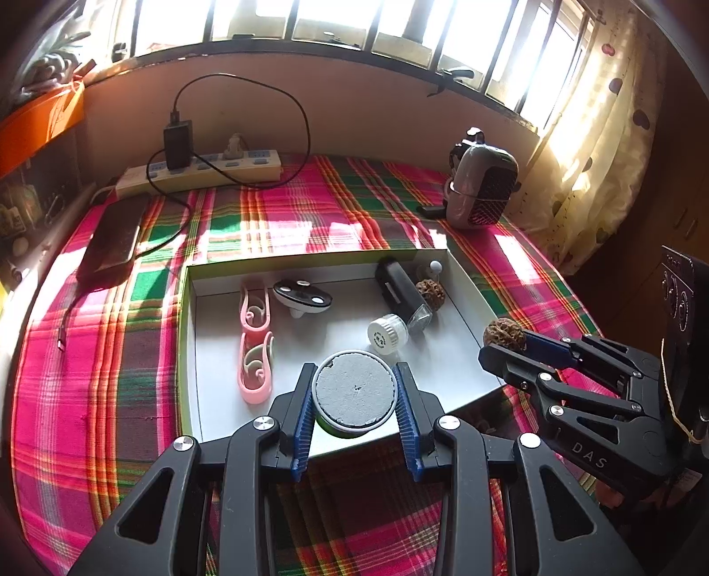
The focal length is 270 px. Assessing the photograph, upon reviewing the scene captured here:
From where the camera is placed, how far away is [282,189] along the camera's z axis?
1.126 ft

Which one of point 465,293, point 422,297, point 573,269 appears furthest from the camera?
point 573,269

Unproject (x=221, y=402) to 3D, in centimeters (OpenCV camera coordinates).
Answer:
(-8.6, 6.6, 15.4)

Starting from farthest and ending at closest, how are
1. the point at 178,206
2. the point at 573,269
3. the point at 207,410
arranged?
the point at 573,269 > the point at 178,206 > the point at 207,410

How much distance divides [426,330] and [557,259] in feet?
2.50

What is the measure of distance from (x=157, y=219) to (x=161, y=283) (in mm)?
120

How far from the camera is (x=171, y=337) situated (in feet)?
0.57

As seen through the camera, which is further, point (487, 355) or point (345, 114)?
point (345, 114)

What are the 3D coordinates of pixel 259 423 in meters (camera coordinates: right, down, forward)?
(-0.030, 0.039, 0.077)

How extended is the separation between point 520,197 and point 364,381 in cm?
81.2

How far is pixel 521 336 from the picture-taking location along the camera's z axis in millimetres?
152

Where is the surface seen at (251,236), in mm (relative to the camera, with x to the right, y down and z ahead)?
(-107, -67, 264)

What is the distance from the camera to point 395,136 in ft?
1.54

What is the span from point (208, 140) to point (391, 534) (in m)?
0.56

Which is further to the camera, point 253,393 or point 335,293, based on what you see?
point 335,293

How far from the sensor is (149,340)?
16.7 cm

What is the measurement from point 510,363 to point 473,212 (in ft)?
0.87

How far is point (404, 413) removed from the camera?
89mm

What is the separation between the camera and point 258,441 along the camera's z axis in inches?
2.72

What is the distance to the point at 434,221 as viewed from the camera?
1.232ft

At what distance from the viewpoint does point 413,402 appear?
0.293 ft

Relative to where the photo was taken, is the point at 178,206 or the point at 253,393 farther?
the point at 178,206

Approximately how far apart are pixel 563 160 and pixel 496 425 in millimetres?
731
